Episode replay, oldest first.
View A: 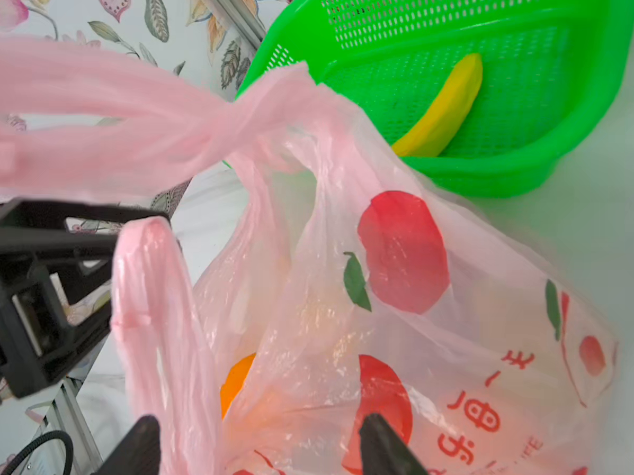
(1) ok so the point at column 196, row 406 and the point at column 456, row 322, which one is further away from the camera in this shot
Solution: the point at column 456, row 322
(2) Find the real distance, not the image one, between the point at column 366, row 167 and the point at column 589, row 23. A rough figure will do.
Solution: roughly 32 cm
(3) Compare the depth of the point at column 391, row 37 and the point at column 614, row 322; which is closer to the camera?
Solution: the point at column 614, row 322
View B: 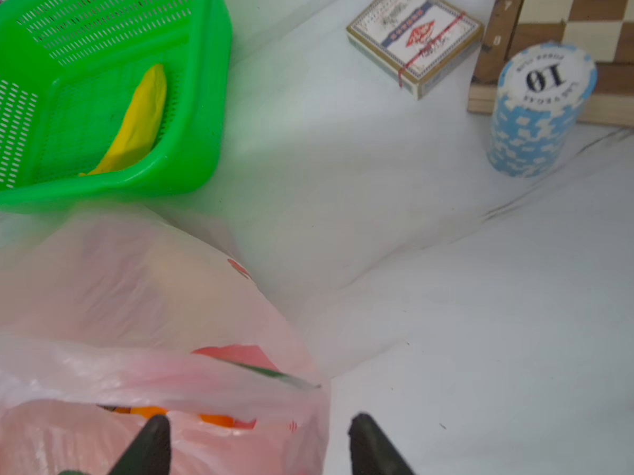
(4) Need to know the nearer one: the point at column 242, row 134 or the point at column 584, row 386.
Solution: the point at column 584, row 386
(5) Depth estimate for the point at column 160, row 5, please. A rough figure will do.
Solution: roughly 37 cm
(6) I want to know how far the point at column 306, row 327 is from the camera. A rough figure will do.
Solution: roughly 27 cm
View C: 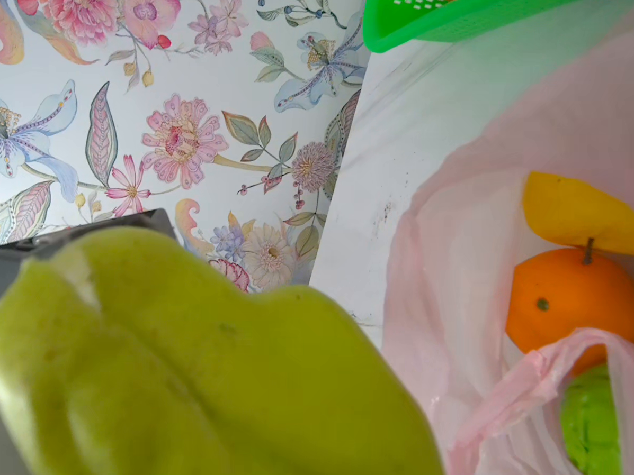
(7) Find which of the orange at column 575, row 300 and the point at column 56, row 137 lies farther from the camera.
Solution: the point at column 56, row 137
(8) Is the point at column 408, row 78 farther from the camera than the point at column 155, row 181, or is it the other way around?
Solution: the point at column 155, row 181
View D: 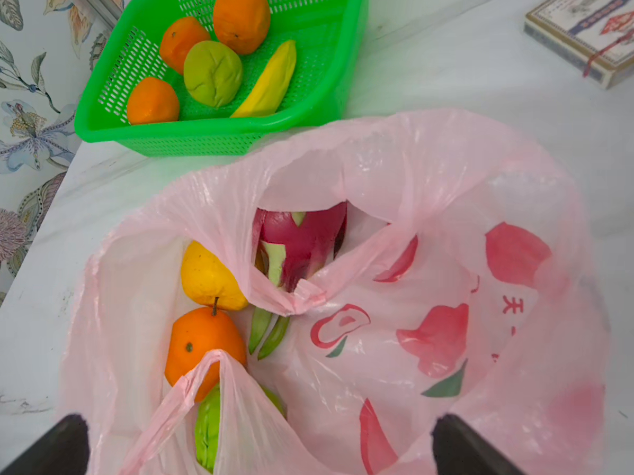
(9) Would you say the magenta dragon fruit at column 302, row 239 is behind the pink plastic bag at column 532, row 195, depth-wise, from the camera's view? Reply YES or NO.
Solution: YES
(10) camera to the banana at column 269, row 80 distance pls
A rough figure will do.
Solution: roughly 40 cm
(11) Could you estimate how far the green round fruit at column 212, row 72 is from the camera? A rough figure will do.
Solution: roughly 41 cm
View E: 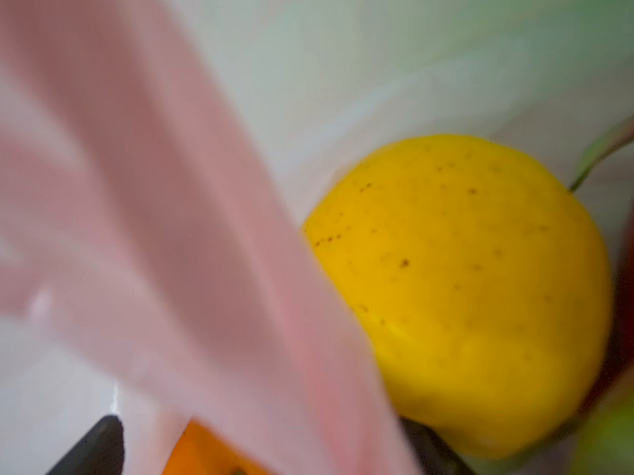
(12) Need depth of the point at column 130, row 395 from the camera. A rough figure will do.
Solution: roughly 17 cm
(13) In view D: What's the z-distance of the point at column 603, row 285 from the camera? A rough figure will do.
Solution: roughly 27 cm
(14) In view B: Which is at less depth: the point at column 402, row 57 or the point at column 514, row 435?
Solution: the point at column 514, row 435
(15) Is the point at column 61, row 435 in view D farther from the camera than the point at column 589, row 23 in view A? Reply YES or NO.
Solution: NO
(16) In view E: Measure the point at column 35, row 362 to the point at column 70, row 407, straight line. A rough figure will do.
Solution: roughly 4 cm
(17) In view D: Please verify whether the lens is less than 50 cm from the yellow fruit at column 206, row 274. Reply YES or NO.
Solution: YES
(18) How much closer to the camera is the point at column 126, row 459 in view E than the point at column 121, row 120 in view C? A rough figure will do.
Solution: 40 cm
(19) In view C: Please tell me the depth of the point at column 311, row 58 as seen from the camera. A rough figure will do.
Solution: roughly 65 cm
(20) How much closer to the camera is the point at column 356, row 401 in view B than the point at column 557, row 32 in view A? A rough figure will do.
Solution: 13 cm
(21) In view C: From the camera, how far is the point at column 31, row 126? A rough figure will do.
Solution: roughly 51 cm
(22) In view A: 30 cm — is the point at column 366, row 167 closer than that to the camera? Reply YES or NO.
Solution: YES
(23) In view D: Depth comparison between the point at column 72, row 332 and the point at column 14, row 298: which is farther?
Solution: the point at column 14, row 298
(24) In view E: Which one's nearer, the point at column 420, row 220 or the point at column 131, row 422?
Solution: the point at column 420, row 220
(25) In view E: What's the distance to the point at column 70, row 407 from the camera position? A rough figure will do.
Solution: roughly 18 cm
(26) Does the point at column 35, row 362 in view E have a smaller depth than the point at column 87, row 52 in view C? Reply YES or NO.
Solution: YES
